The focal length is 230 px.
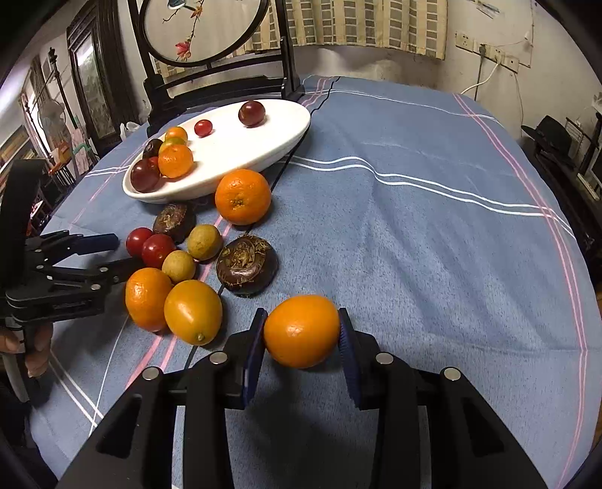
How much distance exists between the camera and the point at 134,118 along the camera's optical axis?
1.056m

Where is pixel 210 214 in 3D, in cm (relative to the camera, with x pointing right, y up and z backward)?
(-8.6, 3.9, -20.2)

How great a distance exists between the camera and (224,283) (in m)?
0.142

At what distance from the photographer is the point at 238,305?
0.147m

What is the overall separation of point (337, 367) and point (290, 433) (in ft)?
0.151

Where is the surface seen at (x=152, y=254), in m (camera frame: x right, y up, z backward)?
(-0.116, 0.001, -0.152)

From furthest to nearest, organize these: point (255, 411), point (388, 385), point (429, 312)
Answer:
point (429, 312) > point (255, 411) > point (388, 385)

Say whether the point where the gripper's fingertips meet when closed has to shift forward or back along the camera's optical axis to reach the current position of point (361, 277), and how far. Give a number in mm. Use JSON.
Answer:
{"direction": "forward", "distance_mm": 20}

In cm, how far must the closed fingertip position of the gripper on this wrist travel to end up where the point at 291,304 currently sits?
3.1

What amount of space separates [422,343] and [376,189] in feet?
0.449

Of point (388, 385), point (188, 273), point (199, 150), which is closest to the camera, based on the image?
point (388, 385)

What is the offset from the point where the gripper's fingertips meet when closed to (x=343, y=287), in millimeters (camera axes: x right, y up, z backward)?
(26, 16, -17)

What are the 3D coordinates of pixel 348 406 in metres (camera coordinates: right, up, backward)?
(0.024, -0.080, -0.103)

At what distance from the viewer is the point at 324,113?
0.331 meters

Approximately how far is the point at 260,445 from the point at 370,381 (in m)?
0.079

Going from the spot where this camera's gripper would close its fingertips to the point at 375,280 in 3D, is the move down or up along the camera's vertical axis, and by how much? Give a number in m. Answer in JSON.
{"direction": "up", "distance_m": 0.021}

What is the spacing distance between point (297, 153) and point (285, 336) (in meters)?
0.217

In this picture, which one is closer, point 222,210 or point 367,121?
point 222,210

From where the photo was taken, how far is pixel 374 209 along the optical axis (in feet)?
0.594

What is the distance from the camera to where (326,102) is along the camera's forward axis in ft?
1.204

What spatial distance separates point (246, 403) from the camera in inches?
2.47

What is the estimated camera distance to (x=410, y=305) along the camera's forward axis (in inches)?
5.17

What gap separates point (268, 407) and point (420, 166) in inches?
10.30

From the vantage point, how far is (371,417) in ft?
0.320

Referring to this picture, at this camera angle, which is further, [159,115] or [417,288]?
[159,115]

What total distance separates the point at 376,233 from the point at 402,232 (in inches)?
0.85

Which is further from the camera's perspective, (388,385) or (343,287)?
(343,287)
